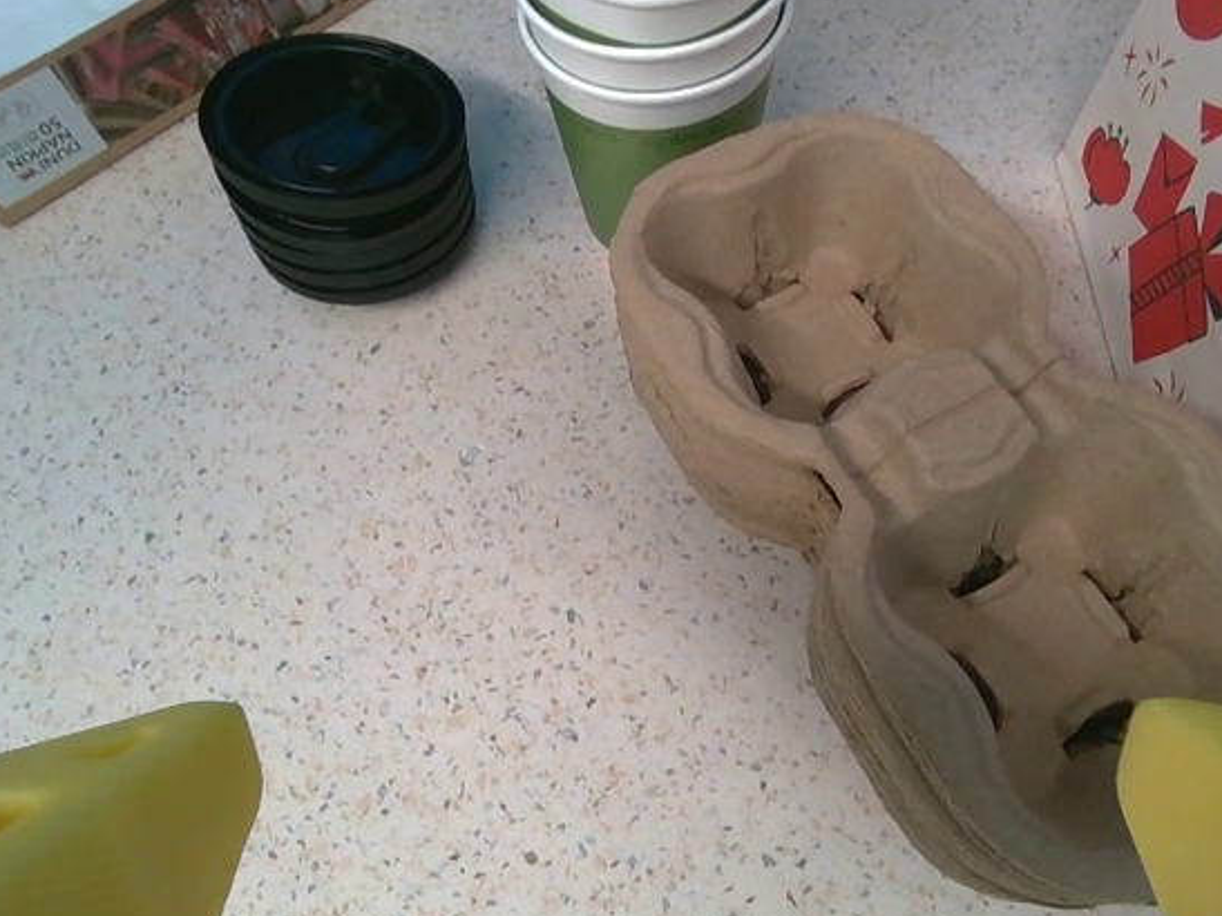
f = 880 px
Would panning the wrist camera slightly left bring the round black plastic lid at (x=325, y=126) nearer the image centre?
yes
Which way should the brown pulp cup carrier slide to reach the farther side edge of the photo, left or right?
left
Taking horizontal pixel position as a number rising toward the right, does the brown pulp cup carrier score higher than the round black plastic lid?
yes
